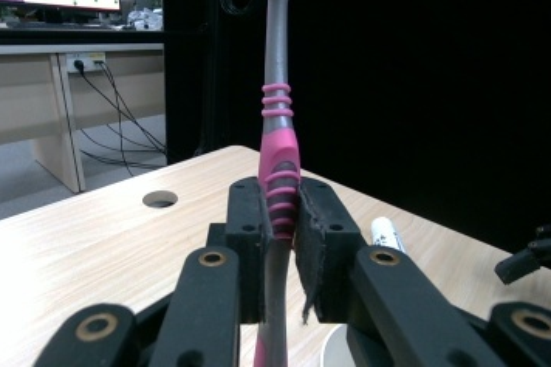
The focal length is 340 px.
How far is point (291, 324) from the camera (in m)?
0.31
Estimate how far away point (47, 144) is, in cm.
178.9
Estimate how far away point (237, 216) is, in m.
0.08
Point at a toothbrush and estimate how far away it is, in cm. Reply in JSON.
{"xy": [279, 172], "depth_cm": 10.2}
